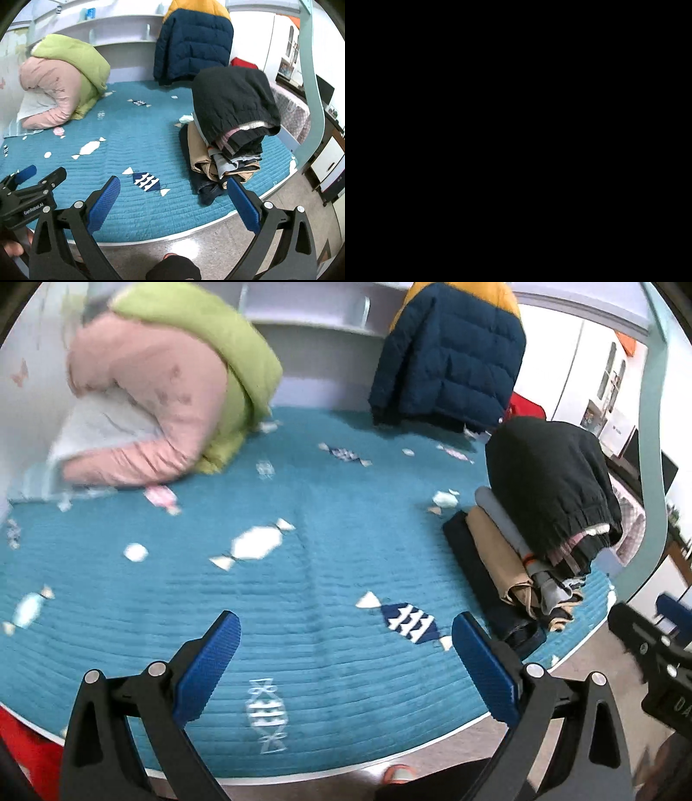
Q: The navy-and-yellow puffer jacket at x=194, y=47 is how far from pixel x=70, y=165 in cm?
A: 99.4 centimetres.
Q: depth of the navy-and-yellow puffer jacket at x=194, y=47
Give it in cm.
A: 75.9 centimetres.
Q: Pixel x=99, y=115 or pixel x=180, y=74, farther from camera?
A: Pixel x=180, y=74.
Q: Guess how far pixel x=194, y=128 is from the lens. Give it in cm.
A: 49.1 centimetres.
Q: Which is closer: pixel x=260, y=57, pixel x=70, y=165?
A: Pixel x=70, y=165.
Q: Based on this photo, what's the distance between pixel x=194, y=128 and pixel x=180, y=74 in cm?
A: 58.3 centimetres.
Q: Compute the depth of pixel x=184, y=74 in camera coordinates. Give it in cm.
A: 89.6 centimetres.
Q: What's the z-distance of pixel x=280, y=173 from the camera in cm?
A: 46.0 centimetres.
